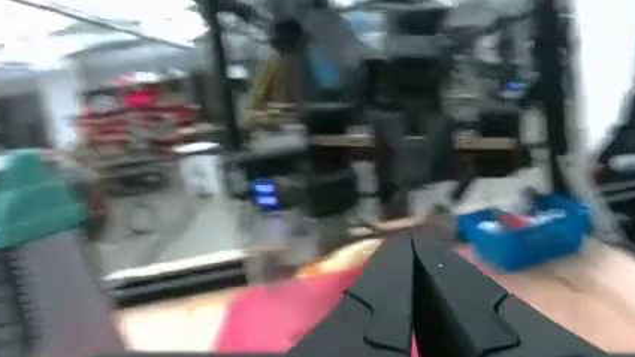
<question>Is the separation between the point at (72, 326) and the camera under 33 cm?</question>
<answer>nope</answer>
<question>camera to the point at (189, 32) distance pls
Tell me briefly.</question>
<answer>Measured from the camera, the point at (189, 32) is 413.6 cm away.</answer>
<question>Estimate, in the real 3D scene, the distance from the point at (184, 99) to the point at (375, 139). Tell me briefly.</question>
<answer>Straight-line distance, the point at (184, 99) to the point at (375, 139): 459.1 cm.</answer>
